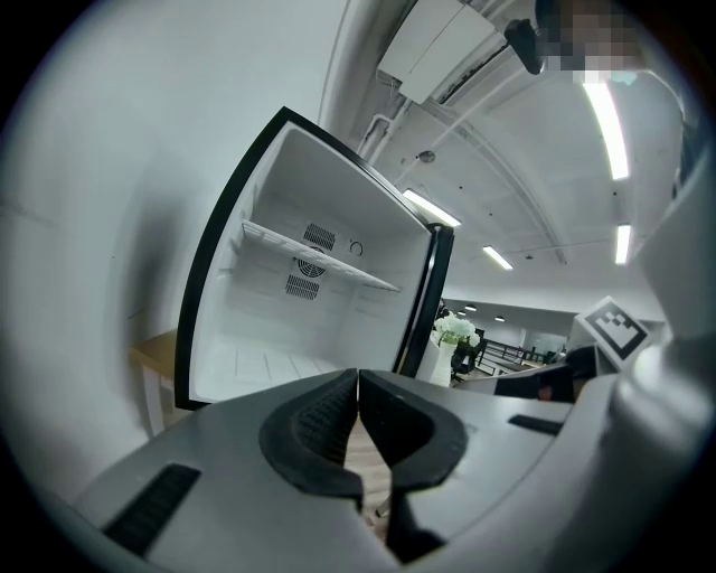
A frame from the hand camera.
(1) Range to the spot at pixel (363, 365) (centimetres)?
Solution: 42.5 centimeters
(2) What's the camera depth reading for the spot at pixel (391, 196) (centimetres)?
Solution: 30.6 centimeters
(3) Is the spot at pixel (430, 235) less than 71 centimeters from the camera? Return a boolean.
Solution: true
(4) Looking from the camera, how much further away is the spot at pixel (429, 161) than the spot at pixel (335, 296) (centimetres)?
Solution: 131.3 centimeters
